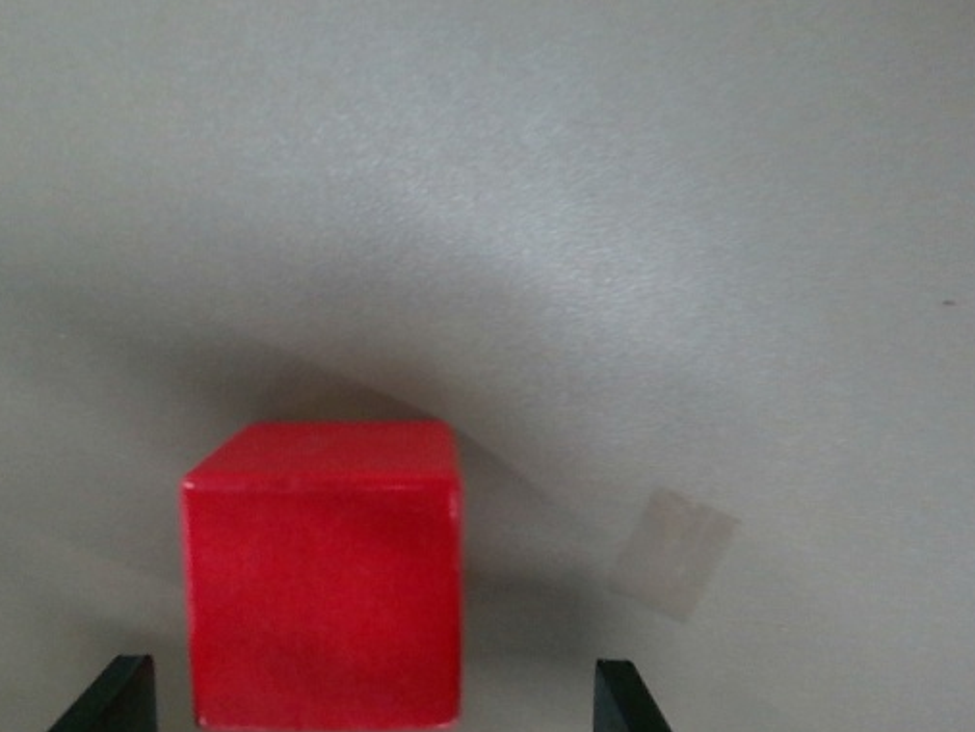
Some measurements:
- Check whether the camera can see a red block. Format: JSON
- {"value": true}
